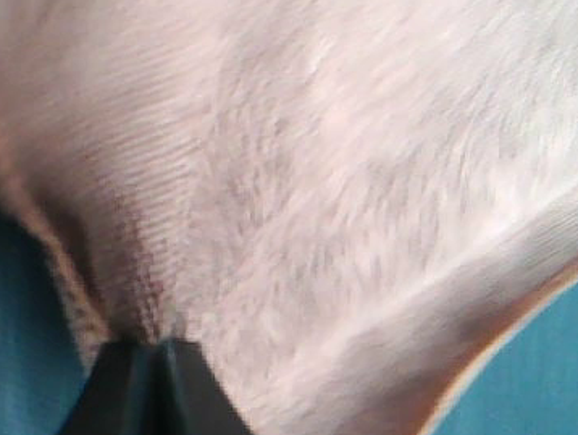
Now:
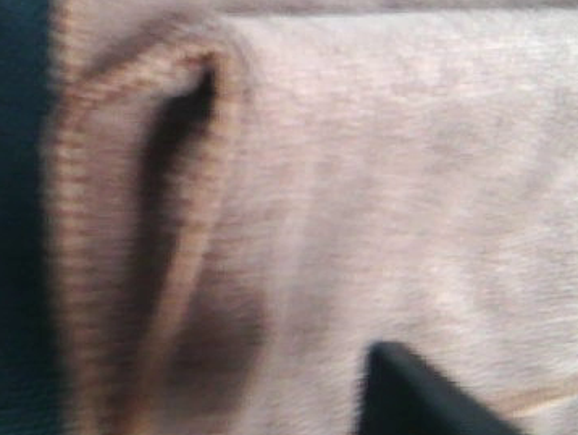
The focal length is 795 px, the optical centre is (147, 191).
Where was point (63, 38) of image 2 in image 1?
out of view
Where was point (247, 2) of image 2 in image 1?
out of view
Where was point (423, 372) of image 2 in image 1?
on the gripper
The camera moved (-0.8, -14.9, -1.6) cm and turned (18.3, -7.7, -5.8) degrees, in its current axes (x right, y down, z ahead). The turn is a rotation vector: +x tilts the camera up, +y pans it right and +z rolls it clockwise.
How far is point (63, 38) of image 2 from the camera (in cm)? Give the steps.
Same point in image 1: out of view, so can't triangulate
Depth by eye ≈ 13.8 cm
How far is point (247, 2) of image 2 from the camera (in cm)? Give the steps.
Same point in image 1: out of view, so can't triangulate
Depth by eye ≈ 15.4 cm
